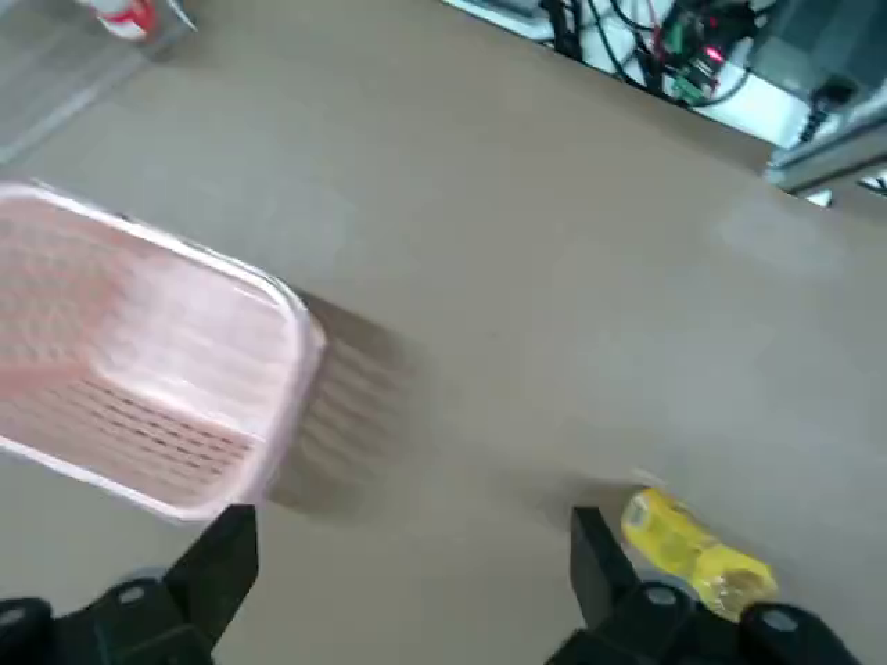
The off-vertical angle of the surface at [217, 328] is 89°.
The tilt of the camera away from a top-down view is 1°.
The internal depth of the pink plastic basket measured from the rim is 169 millimeters.
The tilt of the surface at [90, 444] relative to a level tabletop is 87°.
